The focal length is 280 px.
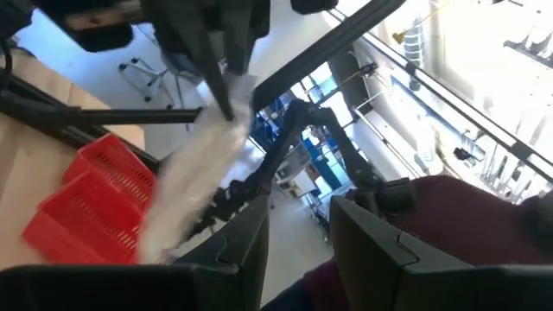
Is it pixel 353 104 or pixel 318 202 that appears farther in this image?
pixel 353 104

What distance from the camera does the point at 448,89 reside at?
2.589 m

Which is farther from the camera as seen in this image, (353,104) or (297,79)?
(353,104)

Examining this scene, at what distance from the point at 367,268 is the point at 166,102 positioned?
336.3cm

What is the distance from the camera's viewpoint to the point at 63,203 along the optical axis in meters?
0.387

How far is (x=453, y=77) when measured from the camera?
3229mm

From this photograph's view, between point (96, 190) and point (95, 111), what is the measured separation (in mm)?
141

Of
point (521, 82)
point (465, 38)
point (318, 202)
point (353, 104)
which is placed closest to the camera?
point (521, 82)

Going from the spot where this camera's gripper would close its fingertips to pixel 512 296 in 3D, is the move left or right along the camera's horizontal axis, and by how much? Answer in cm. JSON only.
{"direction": "right", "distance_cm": 2.0}

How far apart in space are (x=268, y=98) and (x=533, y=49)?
2290 millimetres

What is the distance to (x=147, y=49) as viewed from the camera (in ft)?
11.089

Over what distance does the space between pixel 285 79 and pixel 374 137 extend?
4858 mm

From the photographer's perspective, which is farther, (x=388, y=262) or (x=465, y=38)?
(x=465, y=38)

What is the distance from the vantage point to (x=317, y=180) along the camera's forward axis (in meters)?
4.591

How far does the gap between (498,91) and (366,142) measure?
263.9cm

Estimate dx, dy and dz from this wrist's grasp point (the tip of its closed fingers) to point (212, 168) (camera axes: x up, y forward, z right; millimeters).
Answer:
(13, 53, -48)

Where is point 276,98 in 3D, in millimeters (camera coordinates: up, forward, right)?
(121, 562, -4)

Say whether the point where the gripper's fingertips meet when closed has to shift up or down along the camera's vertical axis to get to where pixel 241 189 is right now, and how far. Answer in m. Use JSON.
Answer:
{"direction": "down", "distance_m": 0.069}

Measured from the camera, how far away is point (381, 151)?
4.973m

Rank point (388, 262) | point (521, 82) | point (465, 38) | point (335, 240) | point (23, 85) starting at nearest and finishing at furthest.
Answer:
point (388, 262)
point (335, 240)
point (23, 85)
point (521, 82)
point (465, 38)

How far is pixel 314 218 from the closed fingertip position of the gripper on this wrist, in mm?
5123

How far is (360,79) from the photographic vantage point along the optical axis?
504.4cm

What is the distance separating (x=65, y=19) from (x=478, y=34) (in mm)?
3293

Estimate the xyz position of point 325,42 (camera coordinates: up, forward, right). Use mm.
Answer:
(220, 531, 89)

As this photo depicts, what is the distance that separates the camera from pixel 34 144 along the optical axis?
1.363ft

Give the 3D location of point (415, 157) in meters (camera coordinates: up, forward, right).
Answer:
(0.009, 4.636, 2.277)

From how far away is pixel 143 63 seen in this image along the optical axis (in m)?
3.116
